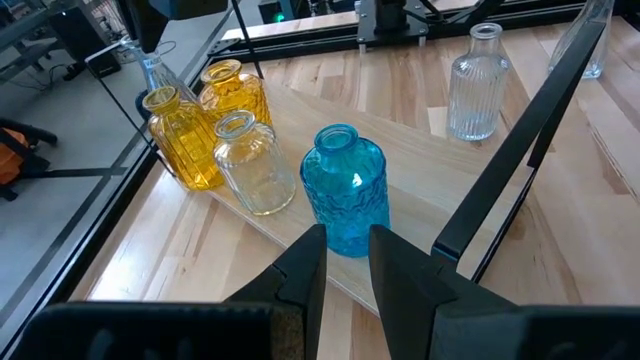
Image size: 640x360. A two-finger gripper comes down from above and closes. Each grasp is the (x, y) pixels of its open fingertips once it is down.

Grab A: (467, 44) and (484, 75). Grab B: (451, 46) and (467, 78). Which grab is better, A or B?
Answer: A

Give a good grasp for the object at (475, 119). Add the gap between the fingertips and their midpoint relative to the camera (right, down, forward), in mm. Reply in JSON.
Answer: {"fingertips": [[445, 62], [519, 53]], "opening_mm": 74, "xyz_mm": [172, -134, 346]}

